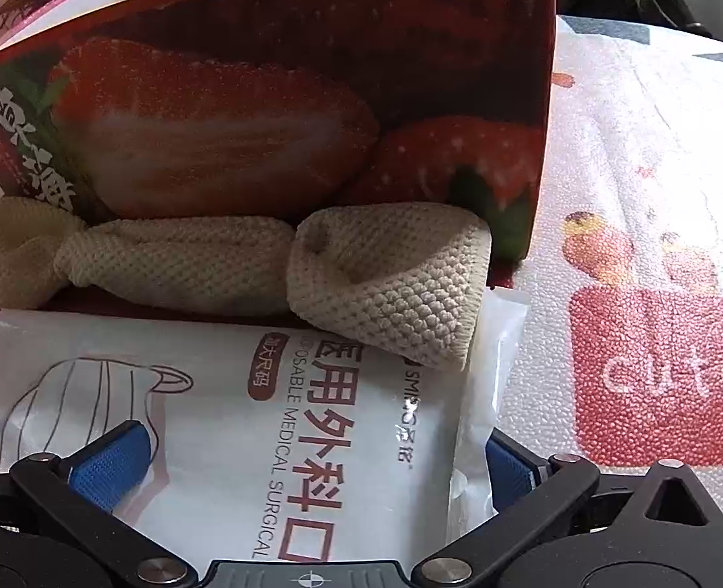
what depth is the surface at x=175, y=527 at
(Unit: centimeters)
11.8 centimeters.
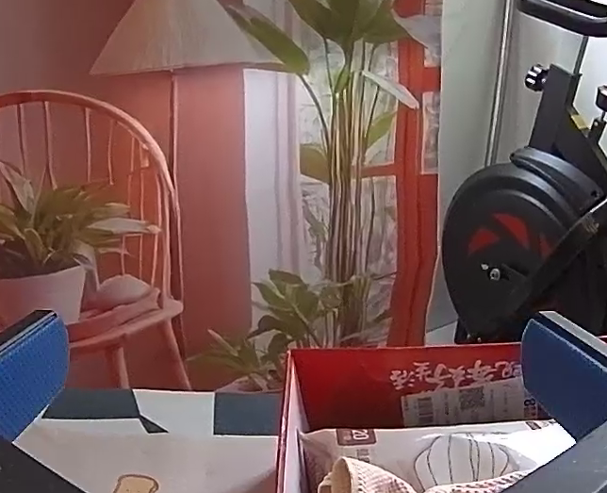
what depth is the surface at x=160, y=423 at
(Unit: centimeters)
73.2 centimeters.
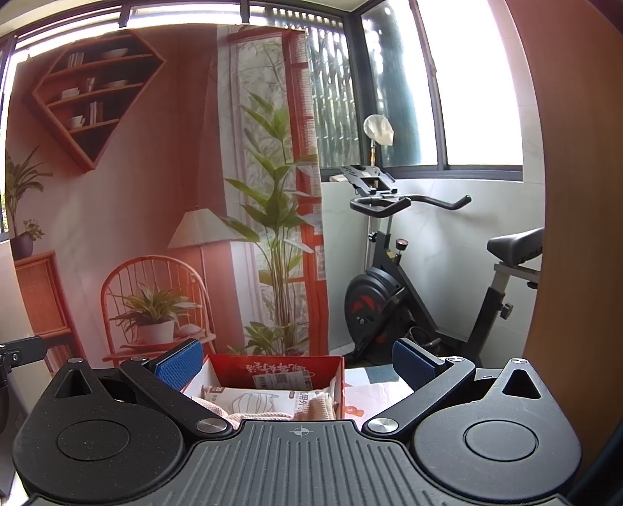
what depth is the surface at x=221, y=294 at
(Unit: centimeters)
106.0 centimeters.
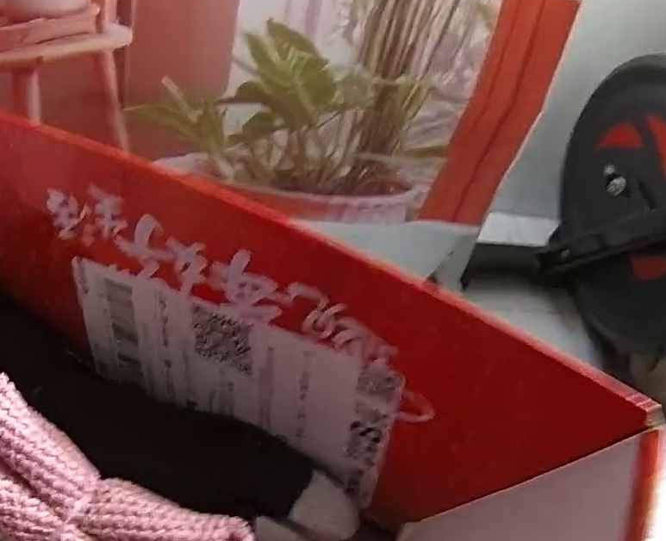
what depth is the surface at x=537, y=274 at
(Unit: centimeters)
115.3 centimeters.
